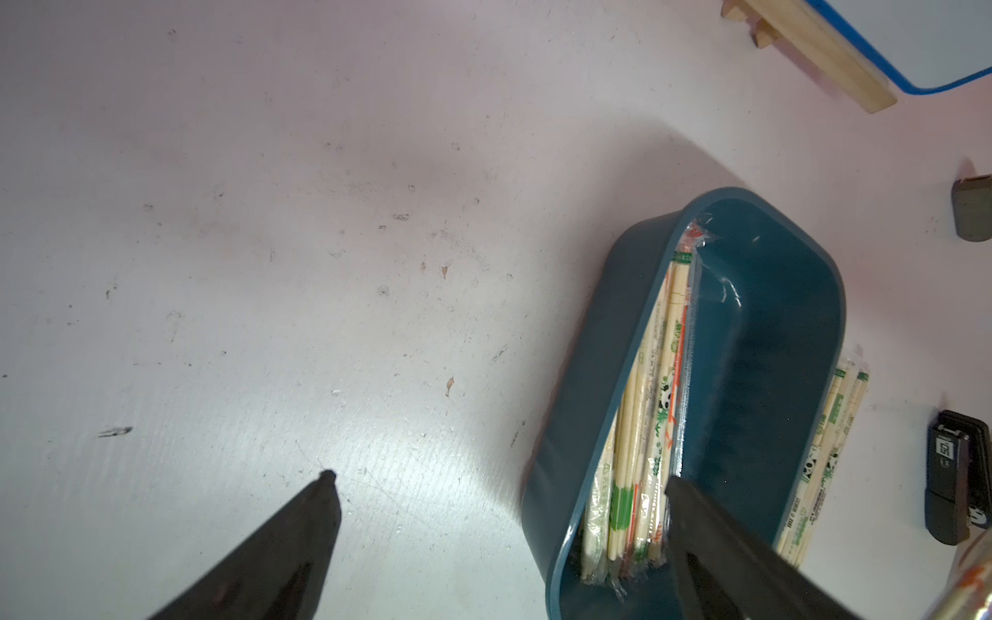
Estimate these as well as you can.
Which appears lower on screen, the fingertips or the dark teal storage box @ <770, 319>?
the fingertips
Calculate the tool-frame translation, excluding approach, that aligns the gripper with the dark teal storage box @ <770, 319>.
right 8.1 inches and down 1.5 inches
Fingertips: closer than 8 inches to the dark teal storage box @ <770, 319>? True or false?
false
